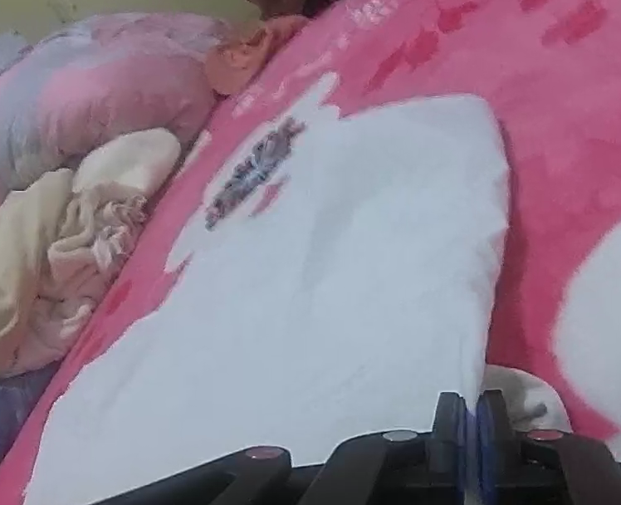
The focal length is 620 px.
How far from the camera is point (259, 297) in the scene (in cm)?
30.0

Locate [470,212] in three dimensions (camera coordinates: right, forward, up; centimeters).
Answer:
(5.8, 22.2, 1.5)

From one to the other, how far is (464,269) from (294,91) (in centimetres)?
58.1

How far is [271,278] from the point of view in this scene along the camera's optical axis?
0.979 ft

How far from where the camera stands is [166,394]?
0.318 metres

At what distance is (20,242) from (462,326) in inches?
28.81

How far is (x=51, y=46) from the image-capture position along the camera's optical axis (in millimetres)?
1218

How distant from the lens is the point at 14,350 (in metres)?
0.742

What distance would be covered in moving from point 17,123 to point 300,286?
34.70 inches

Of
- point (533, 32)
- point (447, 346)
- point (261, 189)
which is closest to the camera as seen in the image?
point (447, 346)

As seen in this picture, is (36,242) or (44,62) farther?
(44,62)

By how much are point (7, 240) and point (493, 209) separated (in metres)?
0.738

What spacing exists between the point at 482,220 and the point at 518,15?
28.8 cm

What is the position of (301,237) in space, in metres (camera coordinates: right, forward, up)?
(-0.004, 0.297, 0.007)

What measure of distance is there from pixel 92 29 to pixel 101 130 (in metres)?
0.540

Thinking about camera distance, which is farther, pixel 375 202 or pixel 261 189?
pixel 261 189

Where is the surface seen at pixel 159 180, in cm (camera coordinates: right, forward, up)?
(-23.1, 92.1, 10.7)

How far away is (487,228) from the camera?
211 mm

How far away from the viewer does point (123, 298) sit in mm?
704

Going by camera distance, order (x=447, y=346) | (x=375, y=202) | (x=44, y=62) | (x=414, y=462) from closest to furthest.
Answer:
(x=414, y=462)
(x=447, y=346)
(x=375, y=202)
(x=44, y=62)

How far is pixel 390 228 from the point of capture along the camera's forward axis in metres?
0.252

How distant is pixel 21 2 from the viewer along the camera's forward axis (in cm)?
224.6

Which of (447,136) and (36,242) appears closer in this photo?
(447,136)
